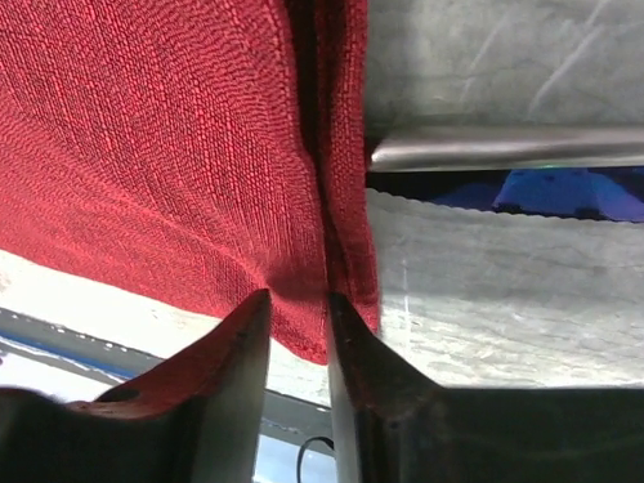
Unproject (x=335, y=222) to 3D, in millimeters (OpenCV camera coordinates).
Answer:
(3, -4, 114)

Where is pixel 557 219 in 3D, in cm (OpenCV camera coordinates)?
(4.8, -0.4, 10.3)

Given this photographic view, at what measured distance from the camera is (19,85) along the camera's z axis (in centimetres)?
11.3

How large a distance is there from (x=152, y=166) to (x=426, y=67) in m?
0.070

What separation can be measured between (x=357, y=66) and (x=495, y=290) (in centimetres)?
7.6

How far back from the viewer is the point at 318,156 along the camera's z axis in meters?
0.099

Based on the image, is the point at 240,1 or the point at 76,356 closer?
the point at 240,1

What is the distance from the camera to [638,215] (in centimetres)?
9.0

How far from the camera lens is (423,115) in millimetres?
92

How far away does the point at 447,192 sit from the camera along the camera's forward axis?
0.327ft

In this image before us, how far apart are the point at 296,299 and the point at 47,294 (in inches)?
7.04

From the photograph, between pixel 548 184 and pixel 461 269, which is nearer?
pixel 548 184

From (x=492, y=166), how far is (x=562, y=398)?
58mm

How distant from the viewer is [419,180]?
0.327 ft

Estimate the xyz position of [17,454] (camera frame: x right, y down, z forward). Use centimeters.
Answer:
(-2.0, 1.4, 3.3)

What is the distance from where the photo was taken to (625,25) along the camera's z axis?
0.224 feet

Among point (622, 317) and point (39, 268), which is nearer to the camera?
point (622, 317)

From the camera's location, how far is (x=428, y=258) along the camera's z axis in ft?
0.421

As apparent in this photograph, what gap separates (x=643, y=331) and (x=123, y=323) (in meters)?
0.237

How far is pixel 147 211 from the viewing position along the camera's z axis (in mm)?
146

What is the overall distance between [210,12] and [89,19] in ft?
0.092

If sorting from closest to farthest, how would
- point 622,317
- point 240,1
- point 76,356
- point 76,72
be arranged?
point 240,1, point 76,72, point 622,317, point 76,356

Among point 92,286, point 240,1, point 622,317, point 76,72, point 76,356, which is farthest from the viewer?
point 76,356
